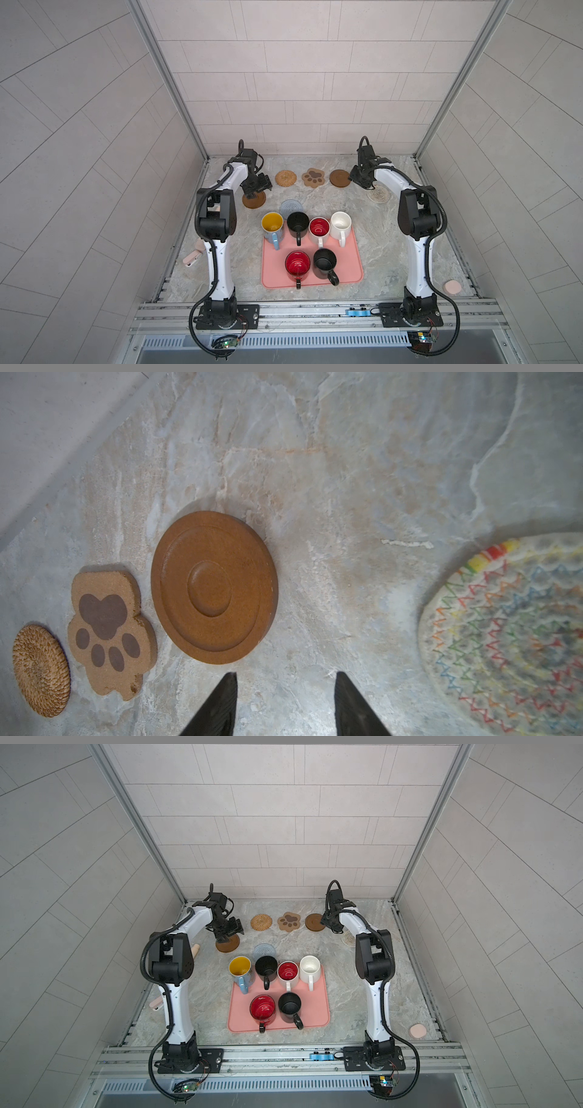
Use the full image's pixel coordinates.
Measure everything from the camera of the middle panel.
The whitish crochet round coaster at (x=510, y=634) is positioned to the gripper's right.
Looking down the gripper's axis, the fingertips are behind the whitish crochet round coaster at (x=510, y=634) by 2.0 cm.
